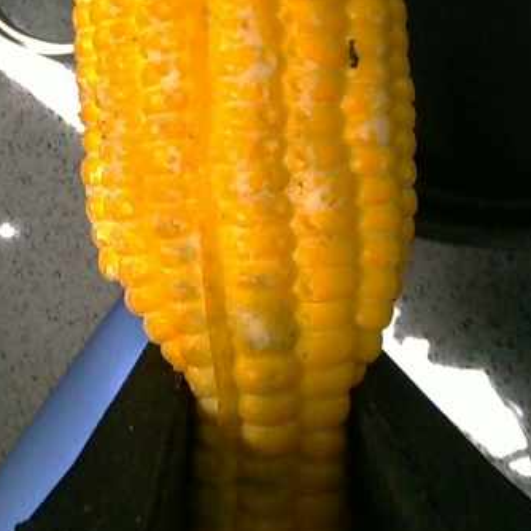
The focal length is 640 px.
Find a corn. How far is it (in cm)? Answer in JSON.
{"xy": [242, 108], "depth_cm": 7.3}
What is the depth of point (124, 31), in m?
0.078
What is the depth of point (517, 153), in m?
0.201
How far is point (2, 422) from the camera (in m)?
0.298
